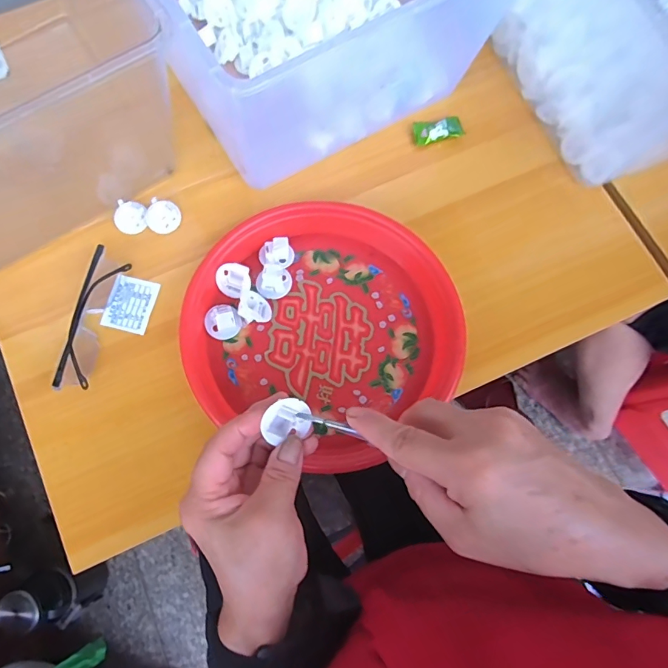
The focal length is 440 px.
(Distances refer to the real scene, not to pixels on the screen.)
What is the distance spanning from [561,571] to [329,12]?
1.700 feet

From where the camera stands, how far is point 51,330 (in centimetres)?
38.5

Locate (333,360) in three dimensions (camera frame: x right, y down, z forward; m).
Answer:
(-0.005, 0.028, 0.397)

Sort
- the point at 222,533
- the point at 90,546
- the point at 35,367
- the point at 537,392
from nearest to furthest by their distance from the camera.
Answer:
1. the point at 222,533
2. the point at 90,546
3. the point at 35,367
4. the point at 537,392

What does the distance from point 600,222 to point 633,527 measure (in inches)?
14.35

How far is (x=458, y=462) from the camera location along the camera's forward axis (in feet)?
0.688

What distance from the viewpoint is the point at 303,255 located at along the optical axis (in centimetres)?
42.8

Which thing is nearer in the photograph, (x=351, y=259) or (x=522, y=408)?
(x=351, y=259)

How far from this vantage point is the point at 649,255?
481mm

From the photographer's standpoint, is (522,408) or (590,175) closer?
(590,175)

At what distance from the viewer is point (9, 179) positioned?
390 millimetres

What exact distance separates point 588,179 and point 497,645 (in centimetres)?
44.0

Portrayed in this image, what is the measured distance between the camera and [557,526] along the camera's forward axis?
205mm

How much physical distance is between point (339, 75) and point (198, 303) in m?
0.271

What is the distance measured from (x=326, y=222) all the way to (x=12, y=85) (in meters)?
0.370

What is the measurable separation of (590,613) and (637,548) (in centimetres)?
4.1

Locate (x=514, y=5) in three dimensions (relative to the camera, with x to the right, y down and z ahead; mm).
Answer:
(164, -308, 491)

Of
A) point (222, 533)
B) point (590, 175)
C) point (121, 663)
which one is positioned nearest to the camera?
point (222, 533)

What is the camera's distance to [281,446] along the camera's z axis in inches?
10.53

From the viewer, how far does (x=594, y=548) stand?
8.18 inches

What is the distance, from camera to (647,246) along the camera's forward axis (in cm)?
48.5

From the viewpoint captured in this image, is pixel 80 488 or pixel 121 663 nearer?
pixel 80 488

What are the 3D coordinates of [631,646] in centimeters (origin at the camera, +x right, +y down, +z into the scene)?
(13.0, 14.1, 20.1)
